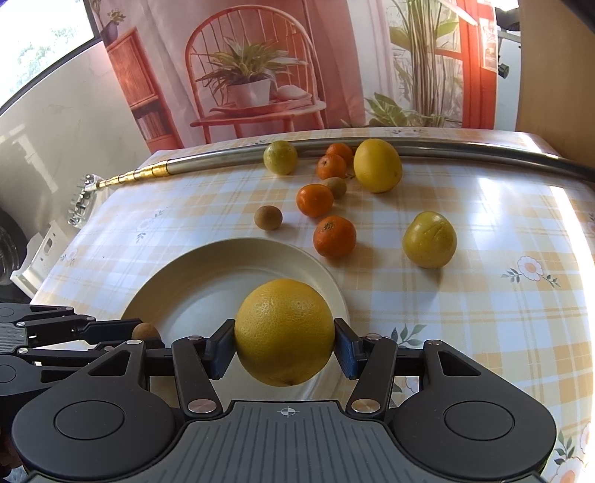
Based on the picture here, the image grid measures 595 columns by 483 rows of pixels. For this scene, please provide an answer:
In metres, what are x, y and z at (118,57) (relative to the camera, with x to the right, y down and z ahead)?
(-0.604, -0.733, 0.663)

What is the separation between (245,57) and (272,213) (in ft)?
2.113

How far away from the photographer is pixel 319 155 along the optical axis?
377 millimetres

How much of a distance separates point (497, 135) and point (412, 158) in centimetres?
23.4

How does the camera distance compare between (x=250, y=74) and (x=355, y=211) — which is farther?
(x=250, y=74)

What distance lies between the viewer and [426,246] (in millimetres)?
197

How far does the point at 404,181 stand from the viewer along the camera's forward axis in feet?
1.022

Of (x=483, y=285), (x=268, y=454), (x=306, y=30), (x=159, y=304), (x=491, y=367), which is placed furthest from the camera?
(x=306, y=30)

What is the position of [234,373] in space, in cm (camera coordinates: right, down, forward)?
(-3.8, 8.4, 19.1)

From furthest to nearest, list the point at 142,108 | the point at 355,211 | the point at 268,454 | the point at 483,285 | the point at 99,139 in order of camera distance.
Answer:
the point at 99,139 → the point at 142,108 → the point at 355,211 → the point at 483,285 → the point at 268,454

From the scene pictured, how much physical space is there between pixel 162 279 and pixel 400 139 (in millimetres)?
339

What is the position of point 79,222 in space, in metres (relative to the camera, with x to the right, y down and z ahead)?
(-0.547, -0.100, 0.586)

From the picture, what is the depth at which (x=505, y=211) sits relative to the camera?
0.238 metres

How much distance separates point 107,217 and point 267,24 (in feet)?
2.054

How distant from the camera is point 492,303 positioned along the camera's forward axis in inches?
7.08

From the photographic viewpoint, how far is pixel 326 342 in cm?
11.4

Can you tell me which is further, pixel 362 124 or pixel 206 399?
pixel 362 124

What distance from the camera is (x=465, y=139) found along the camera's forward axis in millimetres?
364

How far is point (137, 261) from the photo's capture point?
1.050 ft

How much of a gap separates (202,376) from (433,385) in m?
0.063

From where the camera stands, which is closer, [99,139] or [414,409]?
[414,409]

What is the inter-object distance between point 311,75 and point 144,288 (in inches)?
27.63

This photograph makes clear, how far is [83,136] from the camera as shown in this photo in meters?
0.966
